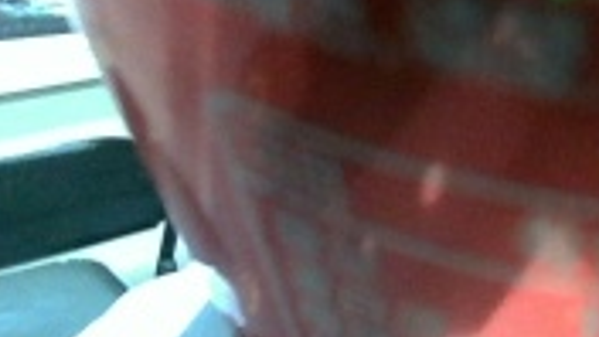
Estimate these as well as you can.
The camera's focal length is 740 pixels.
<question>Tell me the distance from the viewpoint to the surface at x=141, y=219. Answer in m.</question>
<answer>The camera is 1.097 m from the surface at x=141, y=219.</answer>
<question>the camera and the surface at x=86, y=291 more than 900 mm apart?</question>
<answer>Yes.</answer>
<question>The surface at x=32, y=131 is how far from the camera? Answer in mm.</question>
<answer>The surface at x=32, y=131 sits about 1607 mm away.</answer>
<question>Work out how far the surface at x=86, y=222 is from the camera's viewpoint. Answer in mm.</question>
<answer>The depth is 1048 mm.</answer>
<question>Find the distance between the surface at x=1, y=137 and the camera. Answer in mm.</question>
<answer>Roughly 1569 mm.</answer>
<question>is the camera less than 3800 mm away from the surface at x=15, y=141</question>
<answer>Yes.</answer>
